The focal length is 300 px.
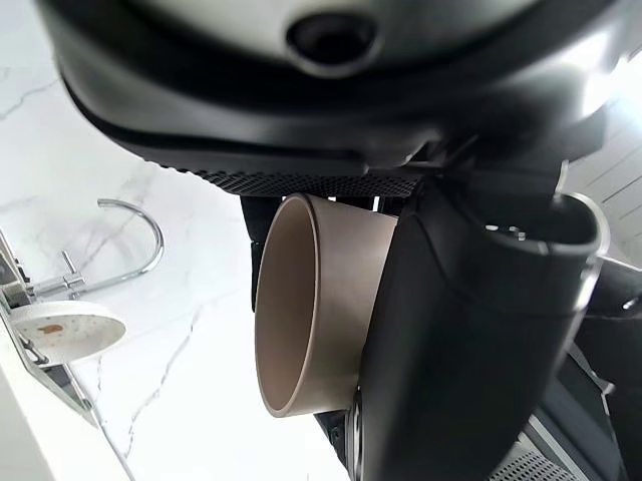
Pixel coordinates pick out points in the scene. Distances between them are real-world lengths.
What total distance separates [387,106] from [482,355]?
0.163 feet

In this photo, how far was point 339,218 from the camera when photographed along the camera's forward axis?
105 mm

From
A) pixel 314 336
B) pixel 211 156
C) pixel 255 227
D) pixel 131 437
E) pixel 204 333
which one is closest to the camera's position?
pixel 211 156

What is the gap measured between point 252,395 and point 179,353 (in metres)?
0.214

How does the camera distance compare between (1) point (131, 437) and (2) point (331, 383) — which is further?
(1) point (131, 437)

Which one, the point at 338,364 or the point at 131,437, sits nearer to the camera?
the point at 338,364

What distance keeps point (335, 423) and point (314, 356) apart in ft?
0.167

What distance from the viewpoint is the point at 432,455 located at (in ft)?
0.237

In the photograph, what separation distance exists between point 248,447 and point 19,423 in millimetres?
596

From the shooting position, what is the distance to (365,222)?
10.8cm

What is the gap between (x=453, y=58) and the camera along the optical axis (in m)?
0.045

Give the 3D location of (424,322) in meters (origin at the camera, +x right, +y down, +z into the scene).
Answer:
(0.019, 0.015, 0.065)

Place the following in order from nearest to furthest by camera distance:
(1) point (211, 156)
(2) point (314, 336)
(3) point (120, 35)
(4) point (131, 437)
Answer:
1. (3) point (120, 35)
2. (1) point (211, 156)
3. (2) point (314, 336)
4. (4) point (131, 437)

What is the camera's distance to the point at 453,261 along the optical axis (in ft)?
0.194

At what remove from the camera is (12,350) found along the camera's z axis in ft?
0.998

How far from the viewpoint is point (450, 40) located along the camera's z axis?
4.3cm

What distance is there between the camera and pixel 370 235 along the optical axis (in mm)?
105

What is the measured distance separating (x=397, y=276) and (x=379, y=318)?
0.014 m

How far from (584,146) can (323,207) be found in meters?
0.070

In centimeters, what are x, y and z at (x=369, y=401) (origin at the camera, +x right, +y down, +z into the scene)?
(0.9, 4.1, 8.5)

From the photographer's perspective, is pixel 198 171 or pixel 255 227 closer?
pixel 198 171

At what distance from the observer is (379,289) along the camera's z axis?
3.27 inches

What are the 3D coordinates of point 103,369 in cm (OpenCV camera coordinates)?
(-52.5, 26.2, 68.9)
